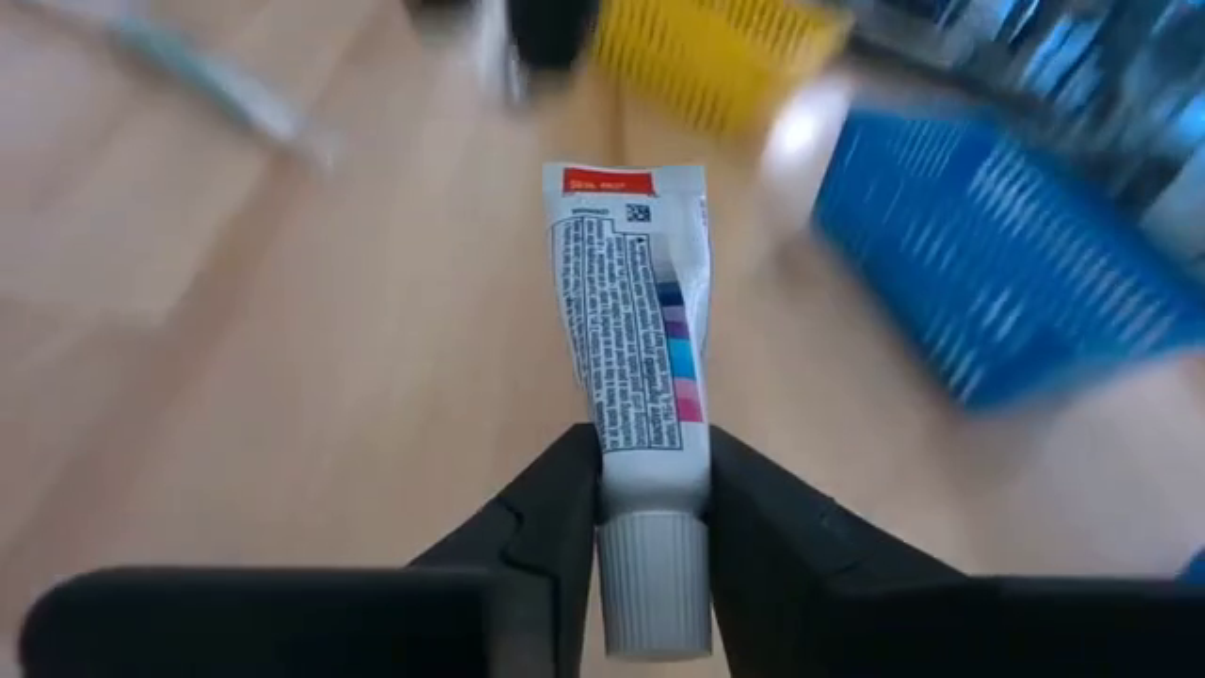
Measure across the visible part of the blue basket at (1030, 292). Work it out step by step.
Real size ≈ 14.4 cm
Edge pixels: (848, 120), (1107, 372)
Size in the image = √((1107 − 848)² + (372 − 120)²) = 361 px
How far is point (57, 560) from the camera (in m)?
0.120
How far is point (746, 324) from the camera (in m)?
0.229
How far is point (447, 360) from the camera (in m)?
0.179
